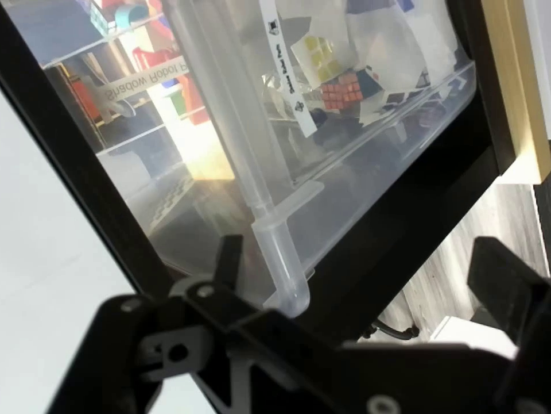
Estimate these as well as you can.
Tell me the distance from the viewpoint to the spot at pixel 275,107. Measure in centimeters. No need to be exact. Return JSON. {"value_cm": 25}
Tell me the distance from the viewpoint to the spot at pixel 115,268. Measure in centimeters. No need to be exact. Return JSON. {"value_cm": 21}
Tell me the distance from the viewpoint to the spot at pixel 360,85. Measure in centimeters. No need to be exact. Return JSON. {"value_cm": 31}
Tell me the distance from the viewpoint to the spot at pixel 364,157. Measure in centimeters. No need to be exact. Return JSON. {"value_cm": 30}
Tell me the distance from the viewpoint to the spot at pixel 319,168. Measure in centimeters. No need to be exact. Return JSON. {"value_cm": 27}
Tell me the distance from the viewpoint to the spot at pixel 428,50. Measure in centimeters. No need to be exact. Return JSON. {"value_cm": 36}
